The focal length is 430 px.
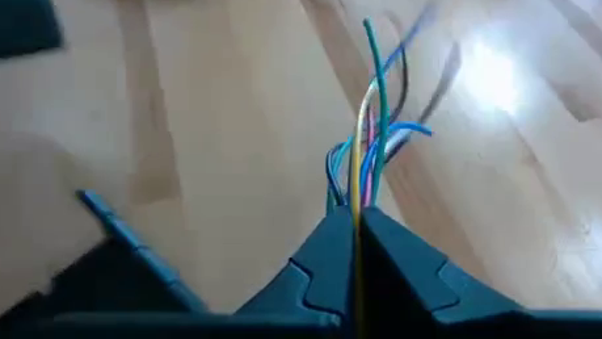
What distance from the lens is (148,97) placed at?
0.206 meters

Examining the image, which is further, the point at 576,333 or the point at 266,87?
the point at 266,87

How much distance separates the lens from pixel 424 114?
228 millimetres

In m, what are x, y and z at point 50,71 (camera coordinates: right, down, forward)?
(-0.117, -0.046, 0.205)

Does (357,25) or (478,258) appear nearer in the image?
(478,258)

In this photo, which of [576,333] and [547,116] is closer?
[576,333]

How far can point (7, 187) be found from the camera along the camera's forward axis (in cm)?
17.3

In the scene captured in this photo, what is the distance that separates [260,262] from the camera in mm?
172

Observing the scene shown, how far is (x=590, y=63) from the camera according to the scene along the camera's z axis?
27.5cm

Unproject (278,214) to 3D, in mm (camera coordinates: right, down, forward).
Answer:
(-9, 19, 184)

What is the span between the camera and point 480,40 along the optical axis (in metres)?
0.269

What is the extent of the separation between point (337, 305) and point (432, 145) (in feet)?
0.562

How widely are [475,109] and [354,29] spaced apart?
0.282 feet

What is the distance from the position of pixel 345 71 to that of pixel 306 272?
7.12 inches

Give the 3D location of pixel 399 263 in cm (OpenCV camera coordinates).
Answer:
(1.7, 1.6, 7.4)

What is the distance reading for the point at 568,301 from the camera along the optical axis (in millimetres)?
181

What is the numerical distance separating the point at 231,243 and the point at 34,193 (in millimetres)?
79

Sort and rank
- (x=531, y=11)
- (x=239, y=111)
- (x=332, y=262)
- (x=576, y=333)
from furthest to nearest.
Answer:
(x=531, y=11) → (x=239, y=111) → (x=332, y=262) → (x=576, y=333)

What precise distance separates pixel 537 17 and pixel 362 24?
137mm

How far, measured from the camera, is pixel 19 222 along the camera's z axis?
0.547 ft

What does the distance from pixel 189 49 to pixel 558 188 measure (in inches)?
8.10

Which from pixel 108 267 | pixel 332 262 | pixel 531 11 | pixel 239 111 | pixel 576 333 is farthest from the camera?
pixel 531 11

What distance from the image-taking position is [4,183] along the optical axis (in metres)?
0.174
